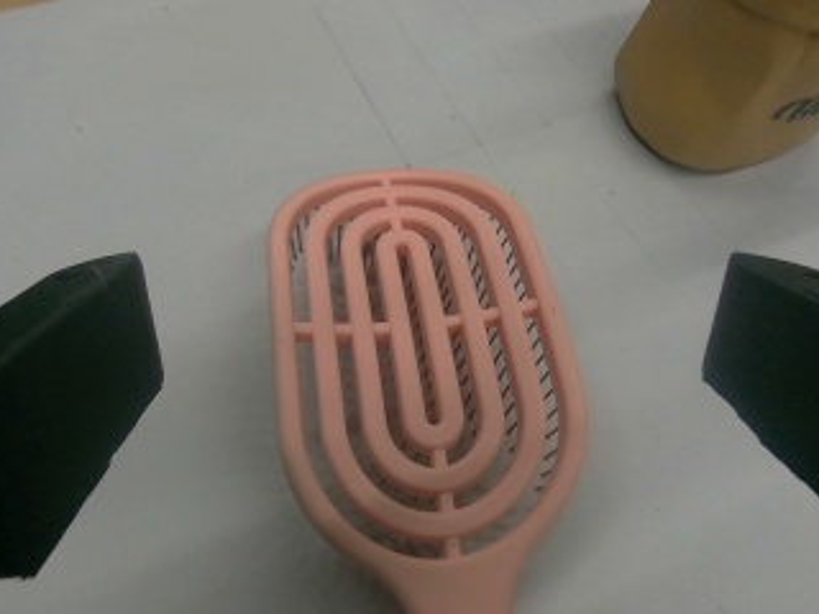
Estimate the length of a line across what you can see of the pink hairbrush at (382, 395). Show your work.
Actual size ~ 7.3 cm
Endpoints: (277, 401), (578, 384)
Size in the image = sqrt((578 - 277)**2 + (401 - 384)**2) = 301 px
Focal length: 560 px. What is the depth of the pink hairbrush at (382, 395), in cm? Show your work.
Distance = focal length * actual size / size in the image = 560 * 7.3 / 301 = 13.6 cm
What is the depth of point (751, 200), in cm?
20.6
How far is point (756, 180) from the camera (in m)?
0.21
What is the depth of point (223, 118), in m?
0.22
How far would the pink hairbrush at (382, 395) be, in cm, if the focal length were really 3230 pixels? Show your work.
Distance = focal length * actual size / size in the image = 3230 * 7.3 / 301 = 78.3 cm
